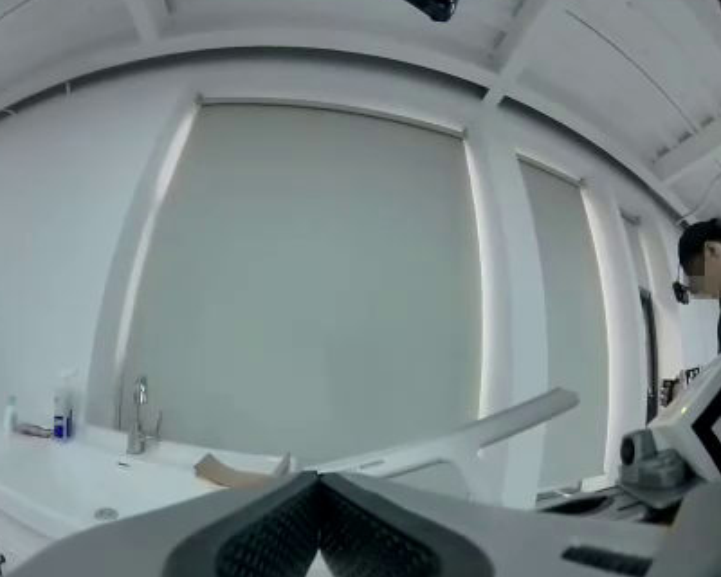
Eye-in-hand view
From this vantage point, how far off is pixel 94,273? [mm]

738mm, roughly.

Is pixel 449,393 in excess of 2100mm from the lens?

no

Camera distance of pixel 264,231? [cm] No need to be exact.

That's 111cm.

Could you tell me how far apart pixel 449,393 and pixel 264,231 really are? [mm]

Straight line: 1023mm.

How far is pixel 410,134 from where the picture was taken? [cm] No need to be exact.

I'd say 146cm.

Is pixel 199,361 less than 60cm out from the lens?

no

